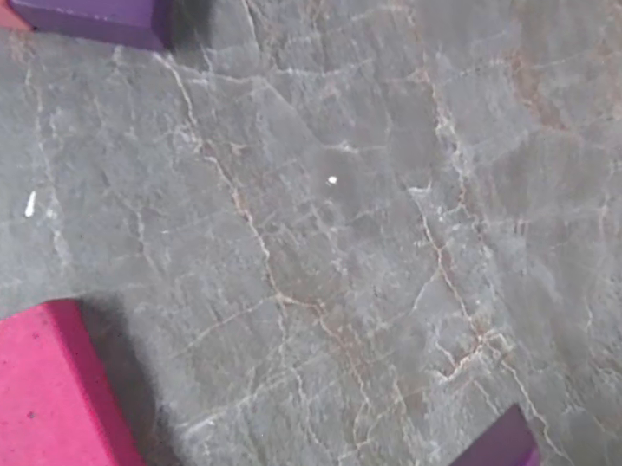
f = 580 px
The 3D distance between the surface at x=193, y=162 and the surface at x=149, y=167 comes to 11 mm.
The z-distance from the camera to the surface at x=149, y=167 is 158 mm.
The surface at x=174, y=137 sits 159 mm from the camera.
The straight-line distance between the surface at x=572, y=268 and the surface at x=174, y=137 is 111 mm.
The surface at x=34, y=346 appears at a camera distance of 143 mm.
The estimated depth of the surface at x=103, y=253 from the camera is 157 mm.
